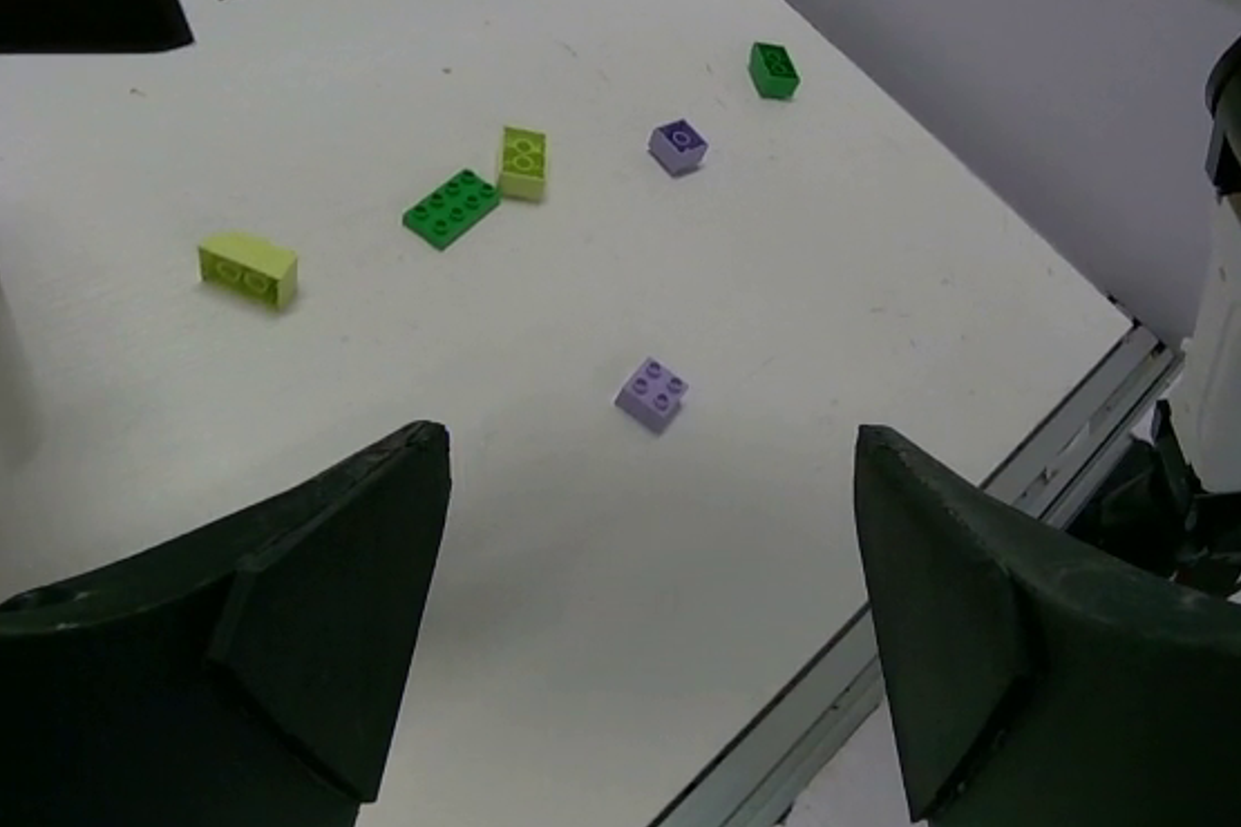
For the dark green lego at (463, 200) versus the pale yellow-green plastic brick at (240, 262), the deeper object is the dark green lego.
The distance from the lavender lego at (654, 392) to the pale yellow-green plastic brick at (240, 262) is 243 millimetres.
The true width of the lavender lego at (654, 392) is 35 millimetres.
